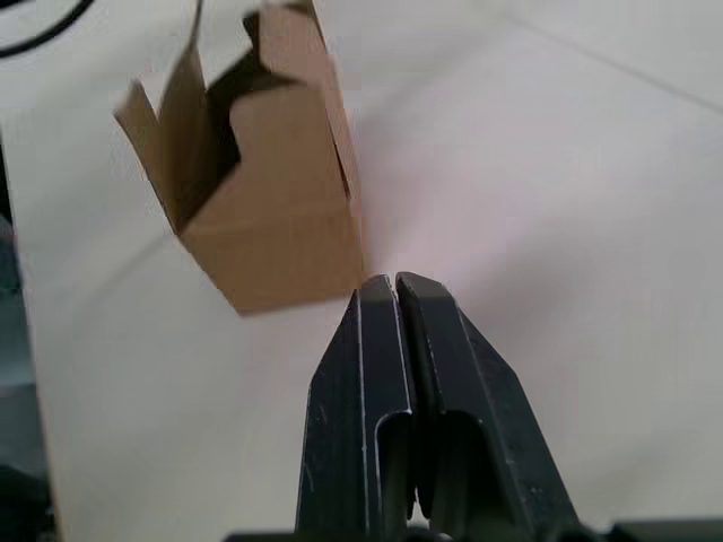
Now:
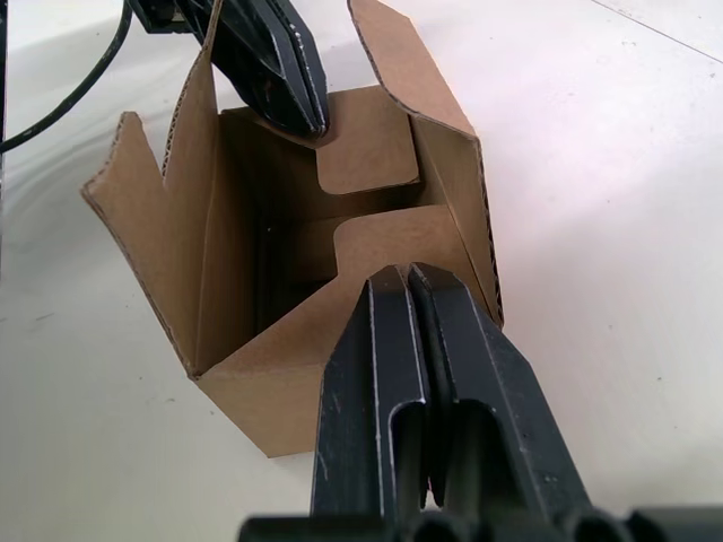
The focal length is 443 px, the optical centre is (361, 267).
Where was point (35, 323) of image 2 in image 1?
[81, 282]
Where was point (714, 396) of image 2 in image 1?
[568, 261]
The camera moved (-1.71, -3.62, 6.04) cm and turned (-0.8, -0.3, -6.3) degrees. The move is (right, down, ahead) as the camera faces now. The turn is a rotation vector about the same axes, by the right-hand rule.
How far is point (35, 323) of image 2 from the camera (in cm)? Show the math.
Same point in image 1: (81, 282)
Lens distortion: small
Without the rotation = (81, 282) rotated by (0.8, 0.3, 6.3) degrees = (85, 245)
Parallax in y = 245 - 323 = -78 px
Pixels from centre = 245 - 267 = -22 px
Depth = (focal length · move down - pixels from centre · move ahead) / parallax = (443 · (-3.62) - (-22) · 6.04) / (-78) = (-1603.66 - (-132.88)) / (-78) = -1470.78 / (-78) = 18.9 cm
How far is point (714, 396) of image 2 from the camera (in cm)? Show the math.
Same point in image 1: (568, 261)
Lens distortion: too large to triangulate
Estimated depth ≈ 13.6 cm
